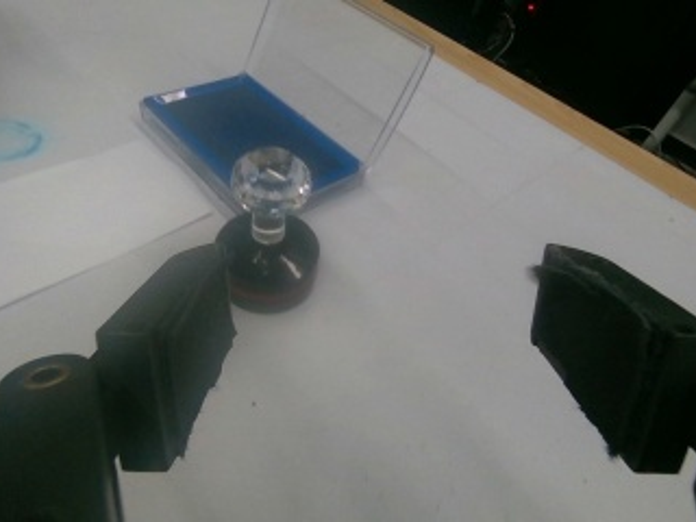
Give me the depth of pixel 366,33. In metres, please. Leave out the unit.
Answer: 0.303
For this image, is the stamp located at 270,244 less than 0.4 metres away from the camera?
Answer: Yes
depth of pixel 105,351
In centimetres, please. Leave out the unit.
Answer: 6.6
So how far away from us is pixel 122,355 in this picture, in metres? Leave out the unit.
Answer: 0.066
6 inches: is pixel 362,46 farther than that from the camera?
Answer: Yes
